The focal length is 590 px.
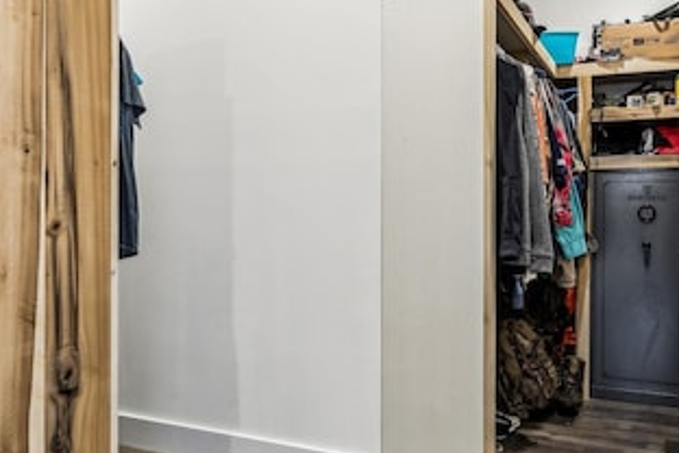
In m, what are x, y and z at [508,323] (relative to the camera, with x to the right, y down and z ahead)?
(0.85, 0.48, 2.85)

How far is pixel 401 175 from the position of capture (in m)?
2.10

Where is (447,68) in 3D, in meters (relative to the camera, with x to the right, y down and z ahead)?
(0.38, -0.54, 1.98)

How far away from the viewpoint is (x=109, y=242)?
1.77 metres

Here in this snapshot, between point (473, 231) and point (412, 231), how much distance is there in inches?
9.0

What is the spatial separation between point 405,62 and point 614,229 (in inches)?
68.3

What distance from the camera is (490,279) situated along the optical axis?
6.51ft

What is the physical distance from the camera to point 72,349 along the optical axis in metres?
1.67

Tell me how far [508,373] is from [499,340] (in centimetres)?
16

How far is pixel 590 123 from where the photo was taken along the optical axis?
10.3ft

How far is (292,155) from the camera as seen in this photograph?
92.7 inches

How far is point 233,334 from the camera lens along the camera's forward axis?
252cm

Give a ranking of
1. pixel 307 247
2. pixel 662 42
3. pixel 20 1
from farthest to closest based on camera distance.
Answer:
pixel 662 42, pixel 307 247, pixel 20 1

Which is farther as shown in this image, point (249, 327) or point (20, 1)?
point (249, 327)

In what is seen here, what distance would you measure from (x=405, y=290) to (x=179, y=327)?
1082mm

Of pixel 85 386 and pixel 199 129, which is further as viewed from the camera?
pixel 199 129

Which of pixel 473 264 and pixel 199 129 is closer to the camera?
pixel 473 264

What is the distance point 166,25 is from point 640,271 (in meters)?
2.62

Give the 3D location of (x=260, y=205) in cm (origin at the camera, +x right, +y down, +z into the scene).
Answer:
(-29, -8, 244)

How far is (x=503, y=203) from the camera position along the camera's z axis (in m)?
2.13

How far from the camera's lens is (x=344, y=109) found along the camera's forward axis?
2.22 metres

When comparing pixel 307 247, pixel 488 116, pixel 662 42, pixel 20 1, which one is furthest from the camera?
pixel 662 42

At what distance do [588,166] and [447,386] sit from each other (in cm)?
174
